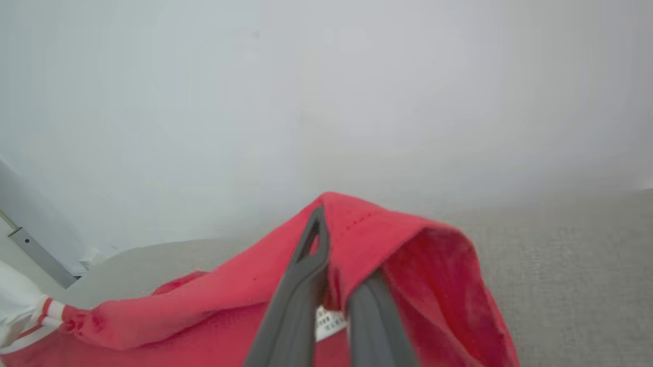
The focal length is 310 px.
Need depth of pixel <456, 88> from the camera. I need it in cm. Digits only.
40.2
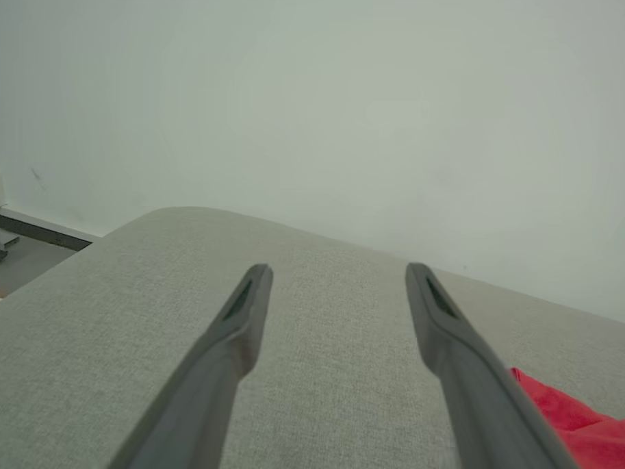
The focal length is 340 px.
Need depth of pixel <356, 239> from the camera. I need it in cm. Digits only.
74.6
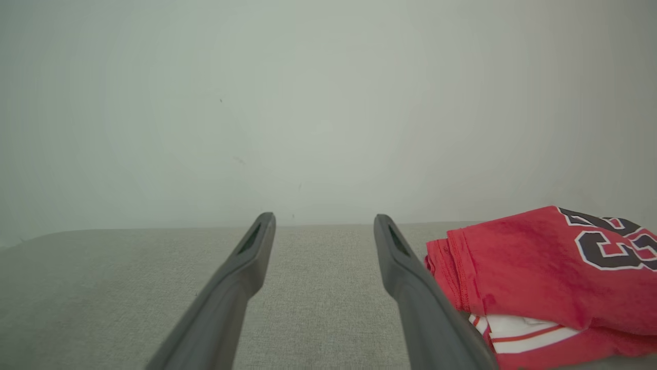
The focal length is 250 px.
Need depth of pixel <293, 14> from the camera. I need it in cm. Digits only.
59.8
